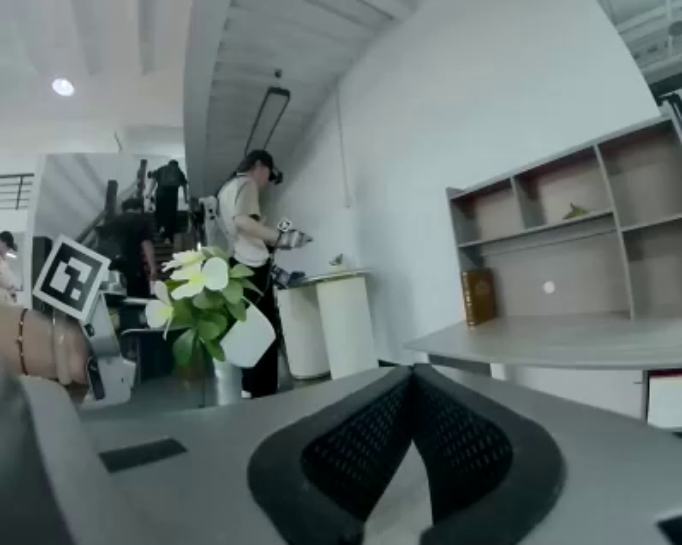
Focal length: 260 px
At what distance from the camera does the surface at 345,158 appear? approx. 2.02 m
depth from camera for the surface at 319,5 approx. 1.33 m
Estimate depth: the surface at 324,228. approx. 2.42 m
